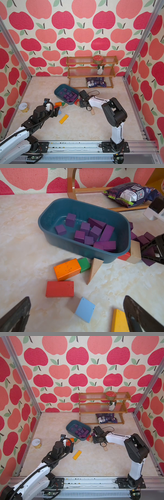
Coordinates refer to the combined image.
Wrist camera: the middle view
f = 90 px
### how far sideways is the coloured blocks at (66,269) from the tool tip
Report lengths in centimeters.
left by 2.1cm

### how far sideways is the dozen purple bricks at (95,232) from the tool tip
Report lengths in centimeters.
right by 6.0cm

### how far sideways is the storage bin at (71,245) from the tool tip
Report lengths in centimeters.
left by 1.1cm

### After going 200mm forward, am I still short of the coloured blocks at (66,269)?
no

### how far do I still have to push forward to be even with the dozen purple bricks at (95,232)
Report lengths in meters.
0.211m

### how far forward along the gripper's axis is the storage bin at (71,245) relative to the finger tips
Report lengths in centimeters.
14.9cm

